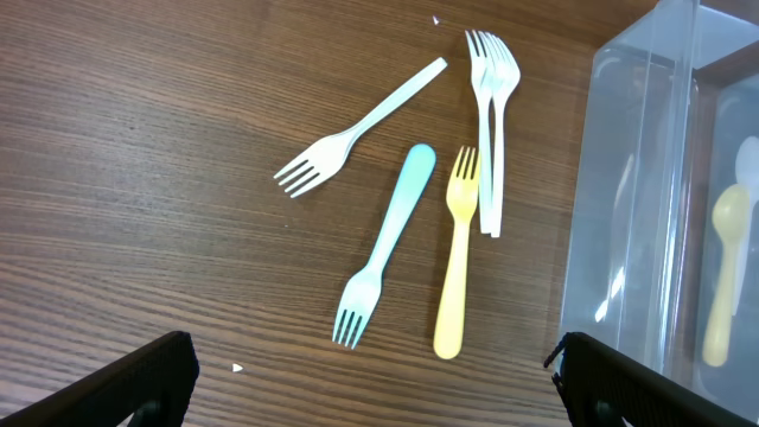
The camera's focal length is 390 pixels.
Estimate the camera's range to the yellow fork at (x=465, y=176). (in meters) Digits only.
0.305

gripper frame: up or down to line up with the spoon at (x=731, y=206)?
down

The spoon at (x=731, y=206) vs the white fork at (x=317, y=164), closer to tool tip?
white fork

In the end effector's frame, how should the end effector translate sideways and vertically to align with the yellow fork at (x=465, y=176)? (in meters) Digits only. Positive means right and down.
[0.068, 0.035]

